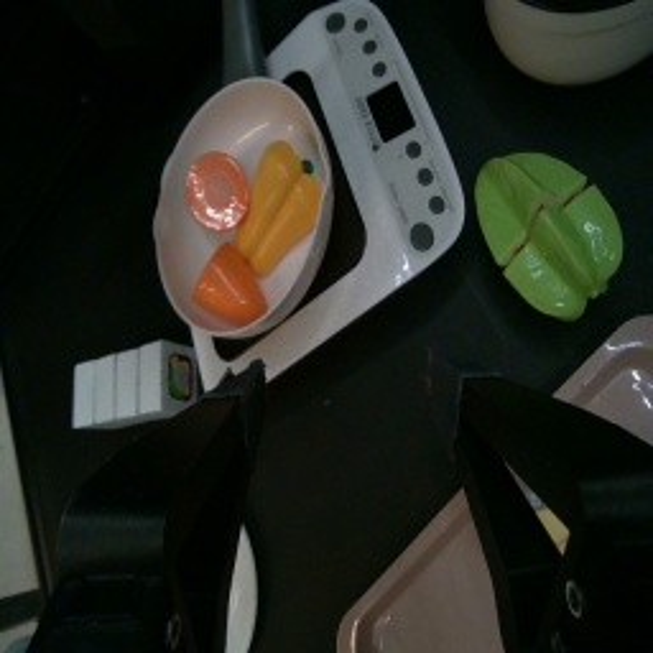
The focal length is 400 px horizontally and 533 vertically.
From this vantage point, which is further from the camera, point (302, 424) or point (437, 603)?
point (302, 424)

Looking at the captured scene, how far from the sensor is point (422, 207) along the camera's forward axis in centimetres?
22.0

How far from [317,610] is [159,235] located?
19.9 centimetres

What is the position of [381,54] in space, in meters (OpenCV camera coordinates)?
(0.032, -0.124, 0.245)

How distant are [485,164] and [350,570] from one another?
0.627 feet

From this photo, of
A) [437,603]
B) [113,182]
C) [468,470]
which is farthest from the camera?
[113,182]

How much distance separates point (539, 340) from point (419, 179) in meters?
0.092

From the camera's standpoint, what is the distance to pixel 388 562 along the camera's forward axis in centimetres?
22.9

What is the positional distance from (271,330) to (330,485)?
0.082 metres

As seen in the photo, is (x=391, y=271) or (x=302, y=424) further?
(x=302, y=424)

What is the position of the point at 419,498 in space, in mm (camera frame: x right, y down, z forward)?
(52, 75, 228)

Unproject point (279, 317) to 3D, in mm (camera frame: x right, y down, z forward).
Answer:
(-27, -3, 223)

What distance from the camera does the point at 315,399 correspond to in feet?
0.865

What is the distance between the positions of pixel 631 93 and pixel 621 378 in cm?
11.6

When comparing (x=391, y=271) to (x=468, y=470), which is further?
(x=391, y=271)

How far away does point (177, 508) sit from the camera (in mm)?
75

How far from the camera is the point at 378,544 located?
0.233 metres

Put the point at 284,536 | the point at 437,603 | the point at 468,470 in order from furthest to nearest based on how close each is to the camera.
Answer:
the point at 284,536
the point at 437,603
the point at 468,470

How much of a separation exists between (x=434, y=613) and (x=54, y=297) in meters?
0.400

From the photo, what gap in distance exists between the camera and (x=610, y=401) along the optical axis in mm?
194

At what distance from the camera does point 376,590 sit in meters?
0.224

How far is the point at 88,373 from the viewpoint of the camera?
30.8 centimetres

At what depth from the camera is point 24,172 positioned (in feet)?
1.285
